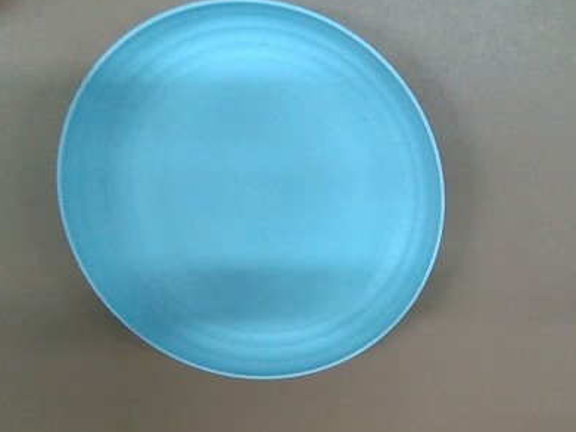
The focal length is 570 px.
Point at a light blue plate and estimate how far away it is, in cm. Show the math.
Pixel: (252, 182)
Opposite edges: (59, 188), (442, 188)
Size in pixels = 442 - 59 = 383 px
True size ≈ 20.0 cm
Distance from the camera = focal length × true size / size in pixels = 570 × 20.0 / 383 = 29.8 cm
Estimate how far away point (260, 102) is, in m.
0.296
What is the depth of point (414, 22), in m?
0.283
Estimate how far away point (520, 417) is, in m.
0.368
